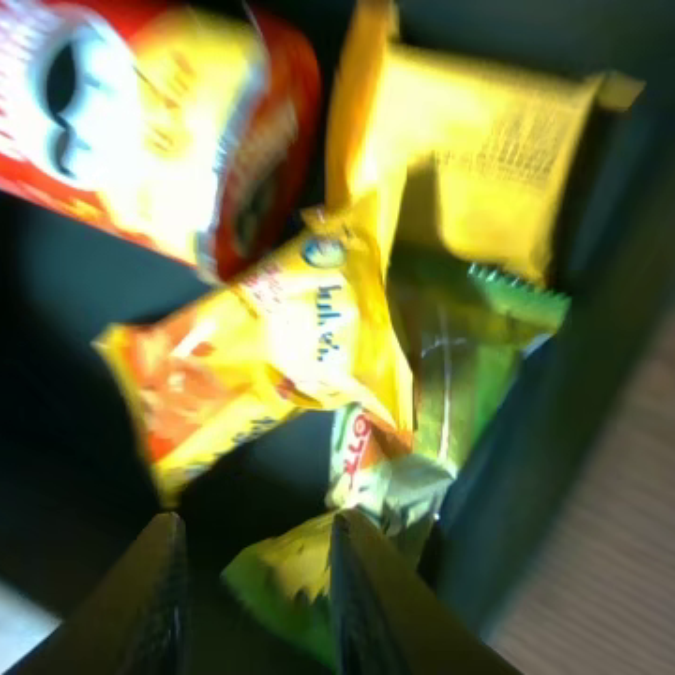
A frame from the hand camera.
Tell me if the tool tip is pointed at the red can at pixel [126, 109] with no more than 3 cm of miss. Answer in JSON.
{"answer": false}
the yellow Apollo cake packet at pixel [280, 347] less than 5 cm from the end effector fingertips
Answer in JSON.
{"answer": false}
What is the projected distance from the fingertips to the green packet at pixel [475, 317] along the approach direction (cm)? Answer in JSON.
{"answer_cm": 8.6}
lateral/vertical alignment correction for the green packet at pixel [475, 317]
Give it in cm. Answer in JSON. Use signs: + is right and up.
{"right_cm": 6.3, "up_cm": 0.4}
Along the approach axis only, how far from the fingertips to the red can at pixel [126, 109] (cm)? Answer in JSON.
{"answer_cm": 7.7}
